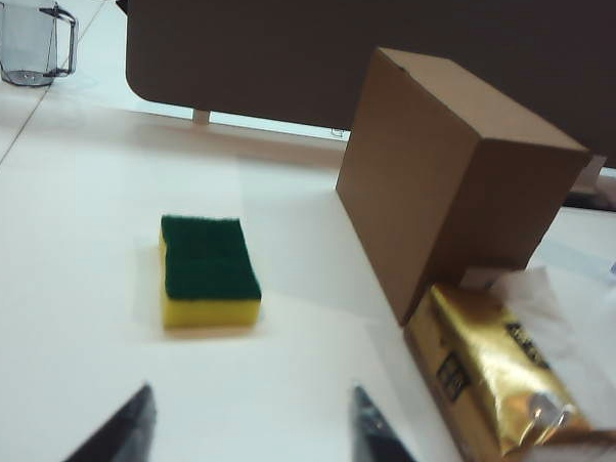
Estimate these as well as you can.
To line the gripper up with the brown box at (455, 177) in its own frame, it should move 4.7 inches to the right and 2.2 inches down.
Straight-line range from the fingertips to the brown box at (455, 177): 10.7 inches.
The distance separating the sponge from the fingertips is 9.9 inches.
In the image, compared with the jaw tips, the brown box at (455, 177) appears higher.
